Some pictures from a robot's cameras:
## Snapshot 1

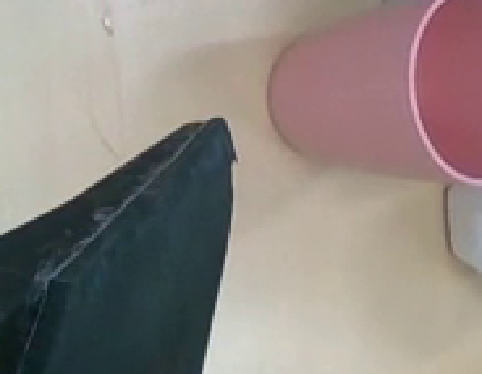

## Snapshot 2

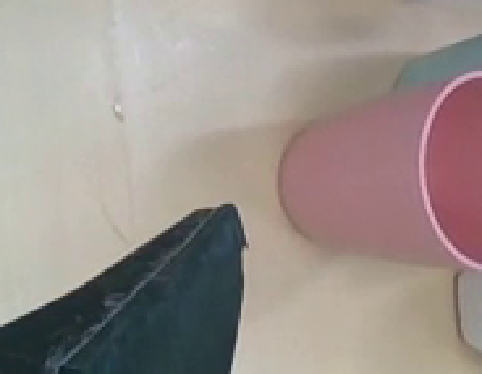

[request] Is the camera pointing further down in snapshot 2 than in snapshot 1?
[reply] no
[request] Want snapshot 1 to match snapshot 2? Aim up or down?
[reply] up
